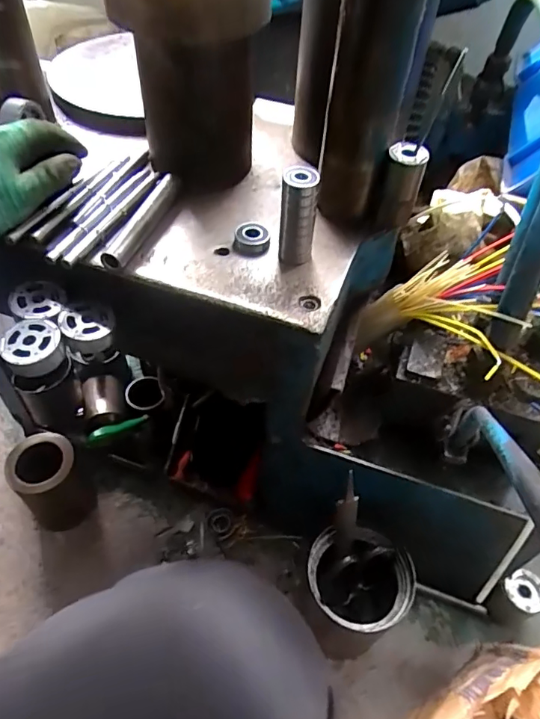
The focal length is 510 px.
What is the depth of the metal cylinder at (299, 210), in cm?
46.0
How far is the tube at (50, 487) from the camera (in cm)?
72.8
